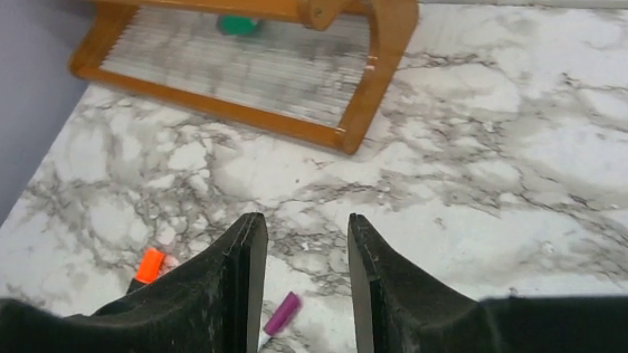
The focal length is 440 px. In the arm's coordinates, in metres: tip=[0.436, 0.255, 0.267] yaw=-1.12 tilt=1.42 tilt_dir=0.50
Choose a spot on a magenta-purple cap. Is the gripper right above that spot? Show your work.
Magenta-purple cap: pixel (289, 305)
Spot straight below the gripper: (427, 340)
Offset right in the image ≈ -0.115 m
Offset up in the image ≈ 0.037 m
Image right, in the arm's axes = (cos(yaw), sin(yaw)) = (cos(-1.12), sin(-1.12)) = (0.436, -0.900)
Image up, in the arm's axes = (-sin(yaw), cos(yaw)) = (0.900, 0.436)
Move = offset right × image right + offset up × image up = -0.115 × (0.436, -0.900) + 0.037 × (0.900, 0.436) = (-0.017, 0.120) m
Target = tip + move = (0.436, 0.255) + (-0.017, 0.120) = (0.419, 0.375) m
Length of the move = √((-0.017)² + 0.120²) = 0.121 m
Lined up (within 0.02 m)? 0.121 ≥ 0.02, so no
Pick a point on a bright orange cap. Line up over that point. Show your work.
Bright orange cap: pixel (145, 270)
Spot straight below the gripper: (427, 340)
Offset right in the image ≈ -0.281 m
Offset up in the image ≈ 0.087 m
Image right, in the arm's axes = (cos(yaw), sin(yaw)) = (cos(-1.12), sin(-1.12)) = (0.436, -0.900)
Image up, in the arm's axes = (-sin(yaw), cos(yaw)) = (0.900, 0.436)
Move = offset right × image right + offset up × image up = -0.281 × (0.436, -0.900) + 0.087 × (0.900, 0.436) = (-0.044, 0.291) m
Target = tip + move = (0.436, 0.255) + (-0.044, 0.291) = (0.392, 0.546) m
Length of the move = √((-0.044)² + 0.291²) = 0.294 m
Lined up before the move (within 0.02 m)? 0.294 ≥ 0.02, so no
